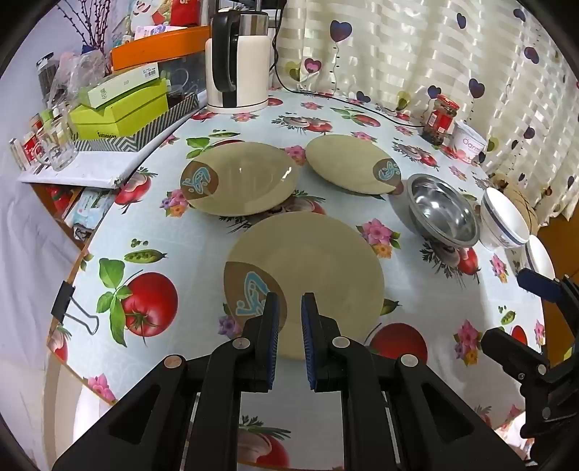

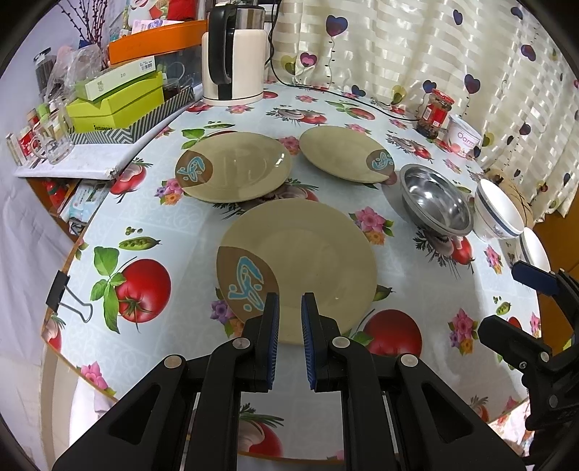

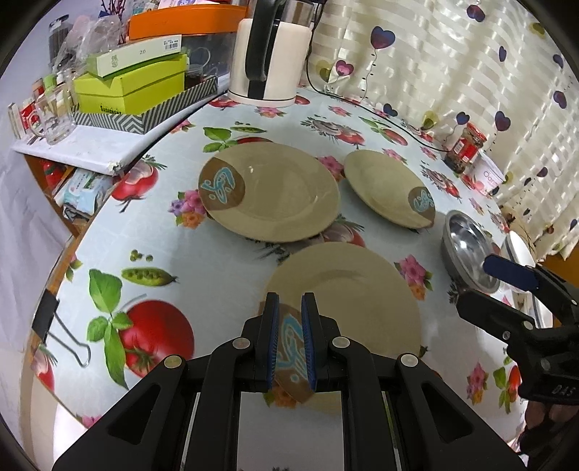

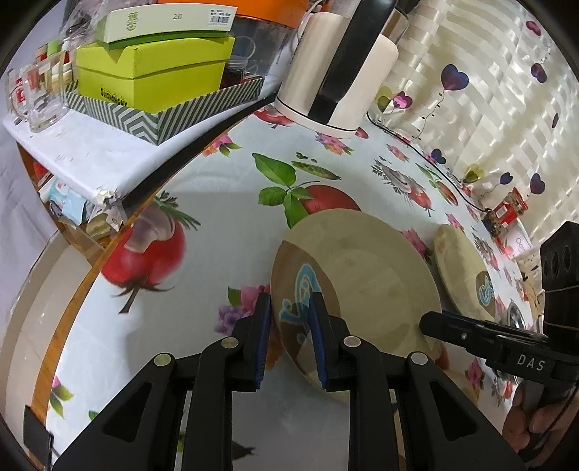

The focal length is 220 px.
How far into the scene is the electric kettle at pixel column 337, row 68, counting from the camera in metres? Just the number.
0.169

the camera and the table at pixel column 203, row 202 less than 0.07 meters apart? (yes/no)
No

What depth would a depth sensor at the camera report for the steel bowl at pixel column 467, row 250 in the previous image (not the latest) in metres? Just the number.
0.260

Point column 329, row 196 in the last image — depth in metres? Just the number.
0.211

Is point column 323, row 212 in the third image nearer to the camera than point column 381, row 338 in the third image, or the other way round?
point column 381, row 338 in the third image

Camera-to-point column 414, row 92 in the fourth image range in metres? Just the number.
0.360

